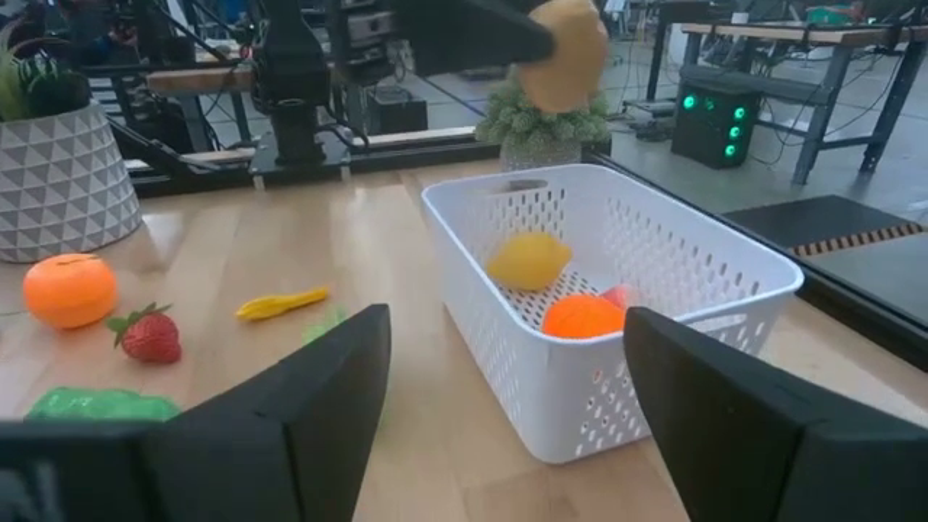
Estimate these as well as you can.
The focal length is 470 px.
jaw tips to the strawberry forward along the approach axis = 6.6 inches
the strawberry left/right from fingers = left: 8.3 inches
